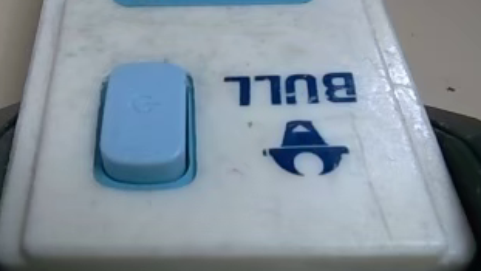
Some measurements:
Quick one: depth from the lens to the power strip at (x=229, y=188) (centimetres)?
Around 7cm.
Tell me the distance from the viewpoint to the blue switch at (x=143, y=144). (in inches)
Around 3in.
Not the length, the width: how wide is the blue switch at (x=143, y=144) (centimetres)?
Around 1cm.
